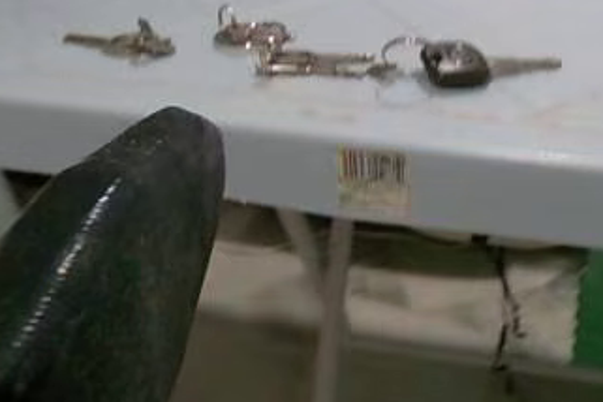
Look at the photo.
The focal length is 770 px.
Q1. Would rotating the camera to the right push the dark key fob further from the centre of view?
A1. no

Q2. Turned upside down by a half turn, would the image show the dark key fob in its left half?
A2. yes

